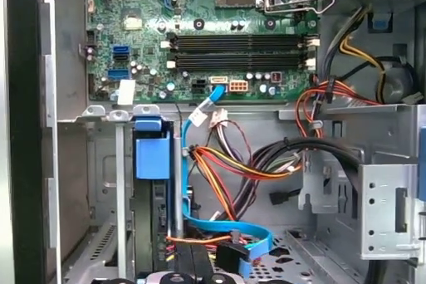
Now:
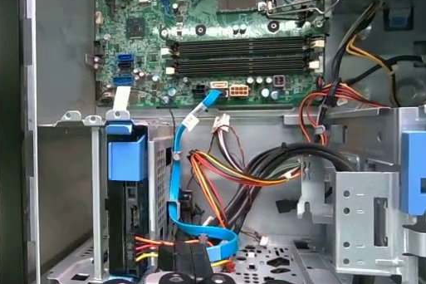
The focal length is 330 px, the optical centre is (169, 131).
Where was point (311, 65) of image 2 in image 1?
[308, 62]
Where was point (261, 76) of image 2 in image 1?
[259, 72]
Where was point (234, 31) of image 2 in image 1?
[232, 27]
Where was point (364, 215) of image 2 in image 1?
[386, 204]
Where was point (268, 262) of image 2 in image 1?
[270, 253]
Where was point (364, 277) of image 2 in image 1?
[381, 262]
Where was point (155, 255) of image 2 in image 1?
hidden
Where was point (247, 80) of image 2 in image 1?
[246, 75]
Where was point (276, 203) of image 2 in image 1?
[269, 196]
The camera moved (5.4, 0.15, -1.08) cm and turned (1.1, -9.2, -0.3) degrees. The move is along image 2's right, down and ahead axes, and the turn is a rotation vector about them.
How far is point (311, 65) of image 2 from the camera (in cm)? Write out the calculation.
Match in image 1: (308, 62)
Lens distortion: small
Corrected for the turn = (308, 62) rotated by (-1.1, 9.2, 0.3) degrees = (375, 64)
Parallax in x = 375 - 311 = 64 px
Pixels from centre = 375 - 169 = 206 px
Depth = (focal length * move right - pixels from centre * move ahead) / parallax = (330 * 5.4 - 206 * (-1.08)) / 64 = (1782 - (-222.48)) / 64 = 2004.48 / 64 = 31.3 cm
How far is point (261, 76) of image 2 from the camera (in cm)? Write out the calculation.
Match in image 1: (259, 72)
Lens distortion: small
Corrected for the turn = (259, 72) rotated by (-1.1, 9.2, 0.3) degrees = (319, 76)
Parallax in x = 319 - 261 = 58 px
Pixels from centre = 319 - 169 = 150 px
Depth = (focal length * move right - pixels from centre * move ahead) / parallax = (330 * 5.4 - 150 * (-1.08)) / 58 = (1782 - (-162)) / 58 = 1944 / 58 = 33.5 cm
